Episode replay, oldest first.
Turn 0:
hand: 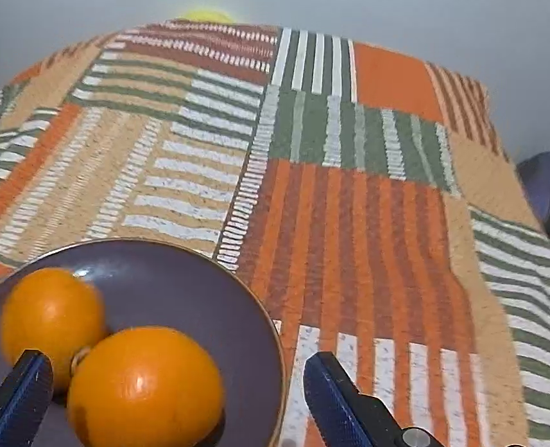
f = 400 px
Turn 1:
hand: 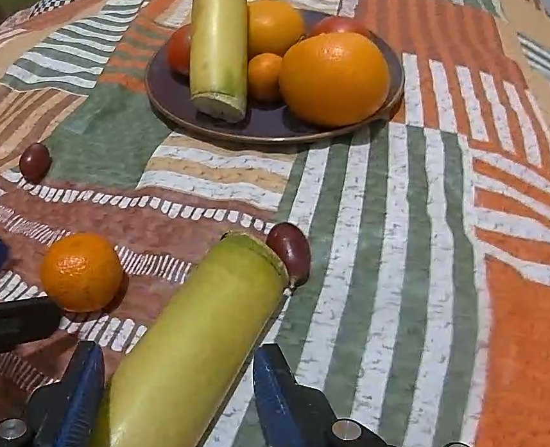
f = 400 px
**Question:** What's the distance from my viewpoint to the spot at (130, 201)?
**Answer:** Roughly 20.6 cm

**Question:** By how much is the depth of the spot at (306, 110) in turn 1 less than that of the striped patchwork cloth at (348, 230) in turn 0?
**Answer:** 8.9 cm

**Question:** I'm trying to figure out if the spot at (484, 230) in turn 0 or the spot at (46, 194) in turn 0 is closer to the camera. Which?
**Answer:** The spot at (46, 194) in turn 0

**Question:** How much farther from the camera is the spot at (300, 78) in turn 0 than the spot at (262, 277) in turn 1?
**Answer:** 31.5 cm

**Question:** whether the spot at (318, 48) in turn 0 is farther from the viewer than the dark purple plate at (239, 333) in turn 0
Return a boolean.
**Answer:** True

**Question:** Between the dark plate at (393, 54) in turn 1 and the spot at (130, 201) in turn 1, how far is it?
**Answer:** Roughly 22.2 cm

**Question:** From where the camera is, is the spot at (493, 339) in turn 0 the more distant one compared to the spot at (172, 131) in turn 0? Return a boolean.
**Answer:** False

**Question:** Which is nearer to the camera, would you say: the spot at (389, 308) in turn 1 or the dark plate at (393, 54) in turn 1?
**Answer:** The spot at (389, 308) in turn 1

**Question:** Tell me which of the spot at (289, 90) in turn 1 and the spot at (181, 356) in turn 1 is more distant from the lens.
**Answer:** The spot at (289, 90) in turn 1

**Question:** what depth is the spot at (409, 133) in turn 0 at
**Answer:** Roughly 42.1 cm

